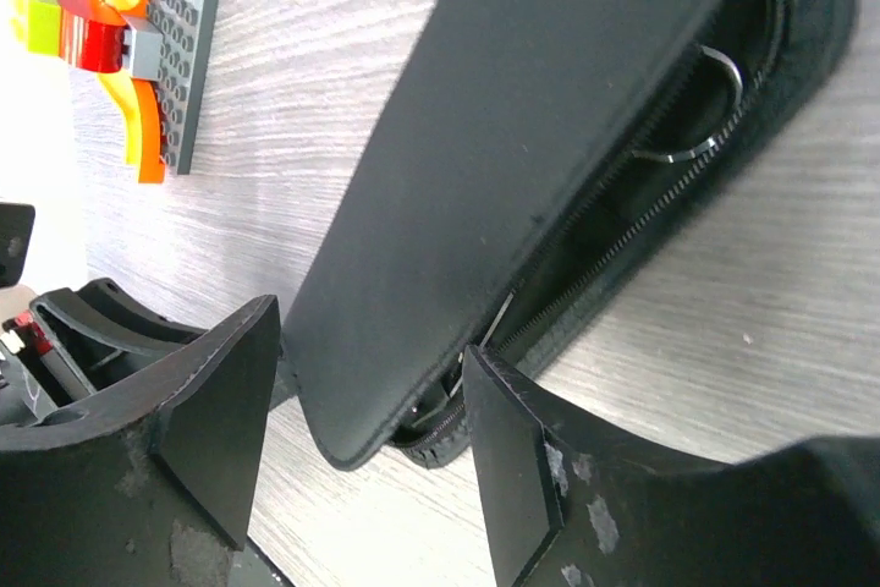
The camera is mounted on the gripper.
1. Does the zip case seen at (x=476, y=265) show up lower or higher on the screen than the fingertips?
Higher.
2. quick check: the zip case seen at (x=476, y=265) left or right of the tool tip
Right.
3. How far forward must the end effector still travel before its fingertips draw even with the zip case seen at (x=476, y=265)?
32 millimetres.
